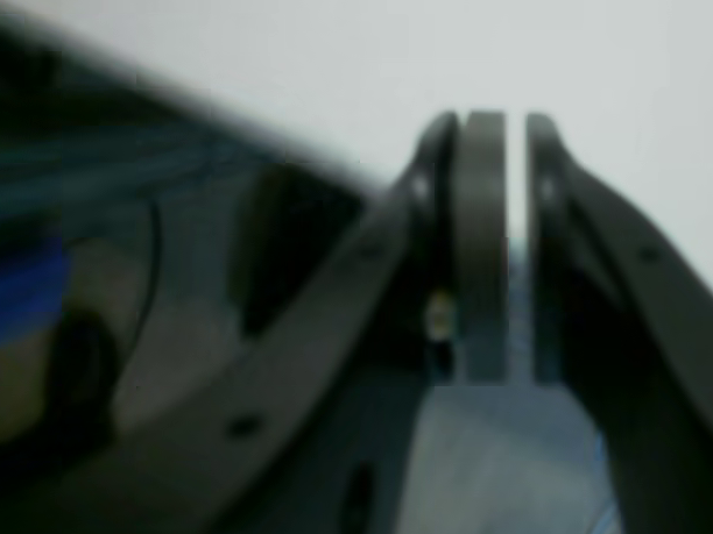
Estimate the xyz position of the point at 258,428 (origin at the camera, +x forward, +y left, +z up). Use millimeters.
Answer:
(62, 8, -14)

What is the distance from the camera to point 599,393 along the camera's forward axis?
0.277ft

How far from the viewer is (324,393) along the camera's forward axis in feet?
0.216

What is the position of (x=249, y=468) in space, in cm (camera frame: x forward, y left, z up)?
(5.7, 0.8, -1.6)

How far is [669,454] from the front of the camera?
0.206 ft

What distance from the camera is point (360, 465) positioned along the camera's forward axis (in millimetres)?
76

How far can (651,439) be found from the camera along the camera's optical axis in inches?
2.66

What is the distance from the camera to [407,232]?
88mm

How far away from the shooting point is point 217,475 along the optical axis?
57 mm

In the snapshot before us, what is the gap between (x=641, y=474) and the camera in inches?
2.82

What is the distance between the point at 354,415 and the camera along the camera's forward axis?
7.2 cm

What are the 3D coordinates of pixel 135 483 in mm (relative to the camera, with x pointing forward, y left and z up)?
(57, 17, -17)

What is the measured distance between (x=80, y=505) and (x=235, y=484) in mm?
11
